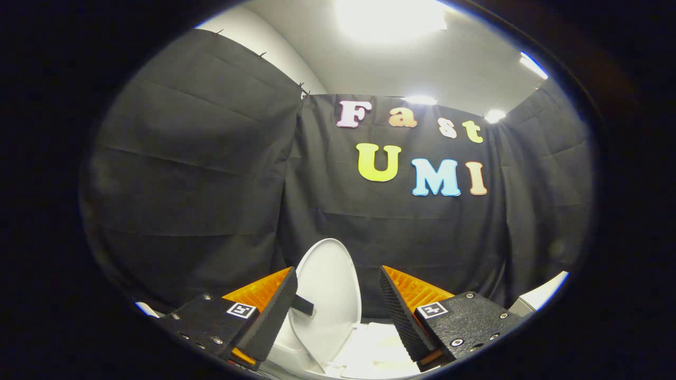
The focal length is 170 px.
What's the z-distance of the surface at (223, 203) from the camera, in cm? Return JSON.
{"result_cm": 63.7}
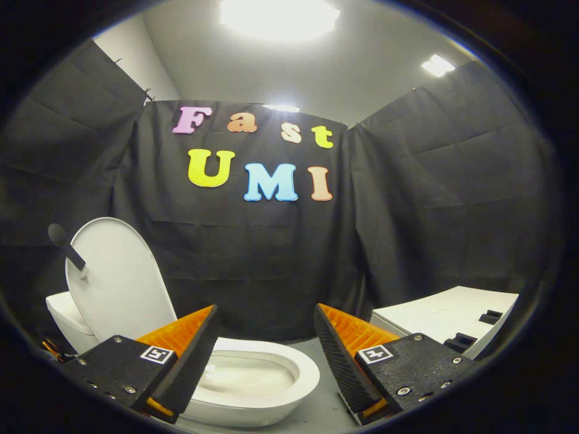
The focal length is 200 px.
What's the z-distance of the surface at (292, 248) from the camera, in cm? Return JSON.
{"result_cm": 121.8}
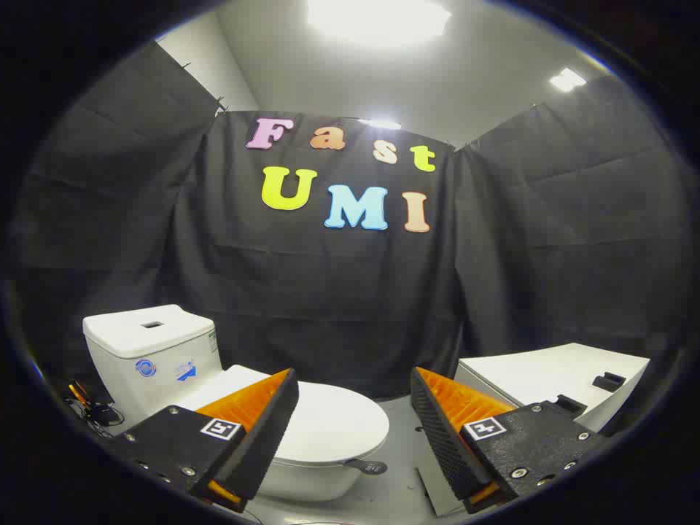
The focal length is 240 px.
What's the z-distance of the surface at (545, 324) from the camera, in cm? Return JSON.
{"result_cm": 72.6}
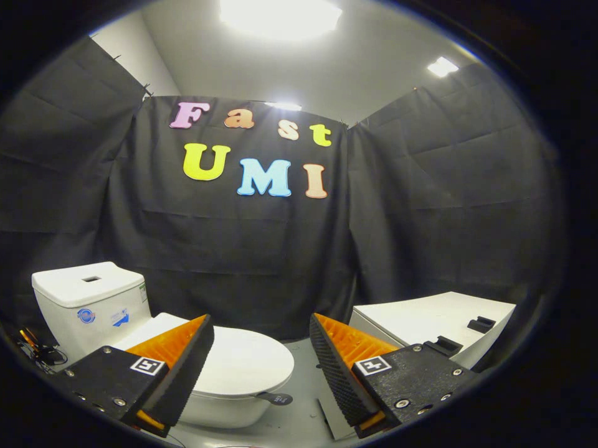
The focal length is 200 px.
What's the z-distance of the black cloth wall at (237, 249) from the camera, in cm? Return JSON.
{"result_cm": 114.9}
